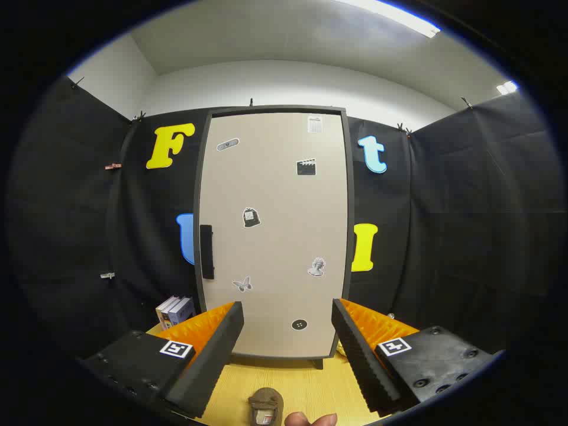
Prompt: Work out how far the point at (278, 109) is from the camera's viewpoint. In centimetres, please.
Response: 47.7 cm

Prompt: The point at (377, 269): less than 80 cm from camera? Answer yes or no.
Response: no

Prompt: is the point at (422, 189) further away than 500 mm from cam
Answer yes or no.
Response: yes

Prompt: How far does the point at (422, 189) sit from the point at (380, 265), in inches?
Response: 23.7 in

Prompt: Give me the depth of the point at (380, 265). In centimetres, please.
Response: 105.5 cm

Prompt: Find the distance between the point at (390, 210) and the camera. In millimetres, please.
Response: 1083 mm

